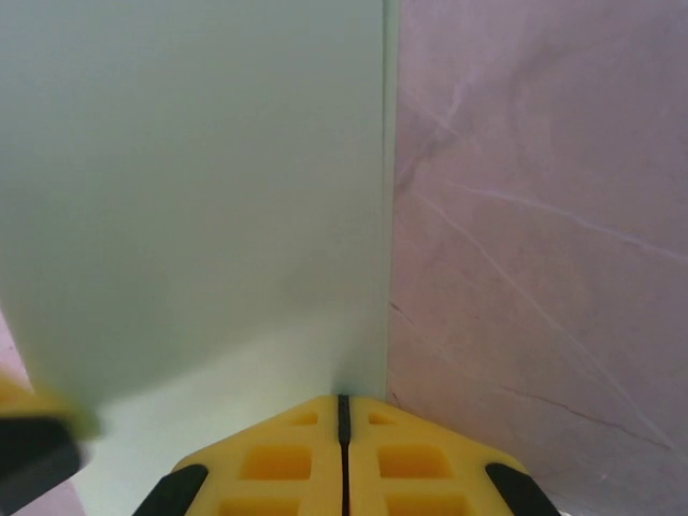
1. Give the depth of point x=163, y=276 relative to the camera.
Approximately 10.5 centimeters.
2. depth of point x=256, y=89
That's 7.5 centimeters.
3. Give me the range from the camera to point x=532, y=310.
Maybe 6.6 centimeters.
4. Is point x=299, y=189 nearer than 3.3 centimeters to the camera or not? Reply YES or NO.
NO
5. Who is nearer to the camera, point x=333, y=181 or point x=143, y=381?
Going with point x=333, y=181.
6. Please give distance of point x=433, y=255 from point x=299, y=189.
It's about 2.7 centimeters.
7. Along the viewing direction, how far away is point x=433, y=255?
Roughly 7.1 centimeters.
8. What distance separates point x=163, y=276 from point x=143, y=381?
4.2 centimeters
